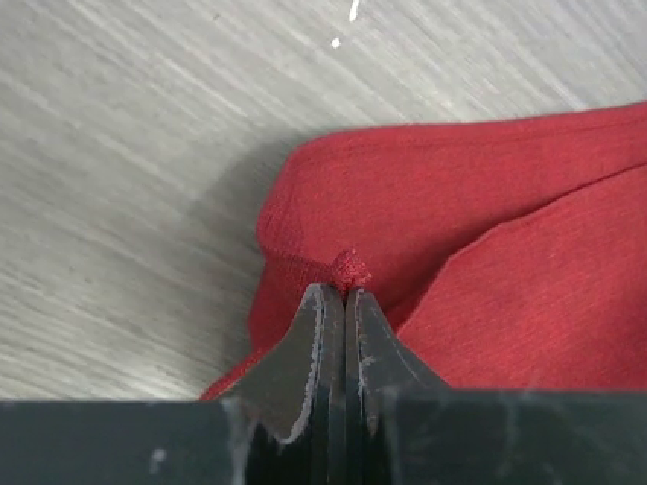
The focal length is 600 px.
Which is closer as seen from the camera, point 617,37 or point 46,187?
point 46,187

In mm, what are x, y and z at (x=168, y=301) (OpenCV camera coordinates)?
(-56, 21, 219)

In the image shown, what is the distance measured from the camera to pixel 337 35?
242mm

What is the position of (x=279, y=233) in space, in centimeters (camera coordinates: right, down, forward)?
(-1.7, -0.3, 22.9)

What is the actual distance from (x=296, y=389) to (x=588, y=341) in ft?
0.88

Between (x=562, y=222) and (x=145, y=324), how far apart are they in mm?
203

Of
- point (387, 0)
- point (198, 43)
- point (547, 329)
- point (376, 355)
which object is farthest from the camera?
point (547, 329)

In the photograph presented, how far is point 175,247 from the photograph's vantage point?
219 millimetres

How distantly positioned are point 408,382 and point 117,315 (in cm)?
14.9

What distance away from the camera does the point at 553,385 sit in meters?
0.30

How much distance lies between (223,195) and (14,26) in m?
0.09

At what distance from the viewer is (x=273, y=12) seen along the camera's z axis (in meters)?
0.23

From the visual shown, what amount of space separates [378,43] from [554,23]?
0.11 metres

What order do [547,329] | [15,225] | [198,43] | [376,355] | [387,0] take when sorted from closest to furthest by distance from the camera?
1. [376,355]
2. [15,225]
3. [198,43]
4. [387,0]
5. [547,329]

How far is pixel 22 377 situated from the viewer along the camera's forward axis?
200mm

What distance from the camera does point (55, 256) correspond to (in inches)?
7.96

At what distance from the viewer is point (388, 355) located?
0.10 meters

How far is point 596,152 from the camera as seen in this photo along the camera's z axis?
0.31 metres

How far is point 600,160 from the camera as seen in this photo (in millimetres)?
309

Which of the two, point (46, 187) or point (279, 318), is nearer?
point (46, 187)

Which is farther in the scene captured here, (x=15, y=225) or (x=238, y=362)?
(x=238, y=362)

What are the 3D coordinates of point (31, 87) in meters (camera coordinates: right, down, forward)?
(-0.094, -0.050, 0.196)

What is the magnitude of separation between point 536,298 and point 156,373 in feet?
0.60
